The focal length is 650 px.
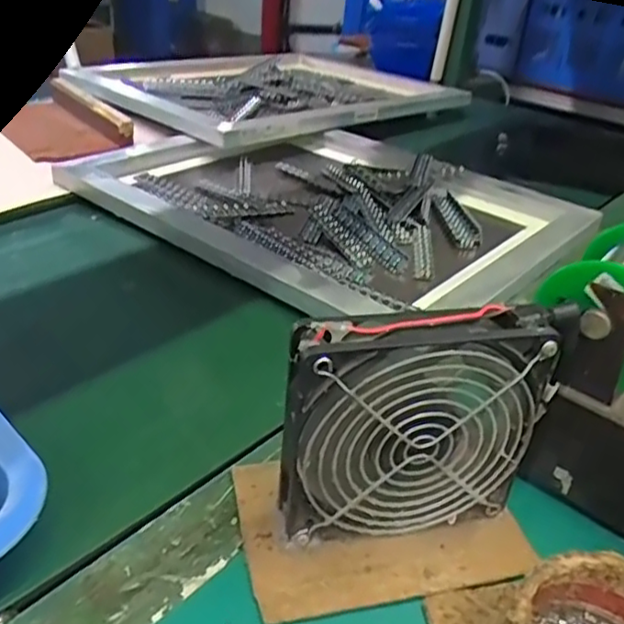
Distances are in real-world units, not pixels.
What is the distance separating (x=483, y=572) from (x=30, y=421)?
0.906ft

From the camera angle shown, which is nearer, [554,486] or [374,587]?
[374,587]

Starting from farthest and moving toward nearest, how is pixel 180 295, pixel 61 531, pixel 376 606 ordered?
1. pixel 180 295
2. pixel 61 531
3. pixel 376 606

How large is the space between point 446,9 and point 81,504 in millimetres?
1059

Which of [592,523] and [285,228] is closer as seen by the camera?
[592,523]

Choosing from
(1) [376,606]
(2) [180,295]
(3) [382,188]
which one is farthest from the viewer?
(3) [382,188]

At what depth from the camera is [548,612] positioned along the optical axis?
308 millimetres

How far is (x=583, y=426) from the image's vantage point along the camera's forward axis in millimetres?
343

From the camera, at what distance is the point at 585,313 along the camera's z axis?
1.051ft

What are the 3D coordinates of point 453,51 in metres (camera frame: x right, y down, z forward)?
(0.256, -0.469, 1.168)

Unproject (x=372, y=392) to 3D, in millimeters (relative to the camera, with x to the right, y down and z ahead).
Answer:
(26, 35, 279)

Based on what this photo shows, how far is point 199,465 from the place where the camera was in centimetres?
37.7

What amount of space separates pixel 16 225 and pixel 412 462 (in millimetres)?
502

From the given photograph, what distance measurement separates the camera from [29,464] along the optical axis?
321 millimetres

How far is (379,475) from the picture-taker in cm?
30.8

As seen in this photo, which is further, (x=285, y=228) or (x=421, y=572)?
(x=285, y=228)

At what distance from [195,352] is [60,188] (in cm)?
32.2

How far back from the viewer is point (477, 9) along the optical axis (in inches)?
42.70

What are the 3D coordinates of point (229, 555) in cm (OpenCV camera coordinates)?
(-4.1, 12.2, 32.4)

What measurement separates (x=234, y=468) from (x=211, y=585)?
0.071 m

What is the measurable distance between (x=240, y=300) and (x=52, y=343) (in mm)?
150

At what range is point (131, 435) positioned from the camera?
401 millimetres

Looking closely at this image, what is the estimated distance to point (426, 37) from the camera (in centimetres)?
118.4
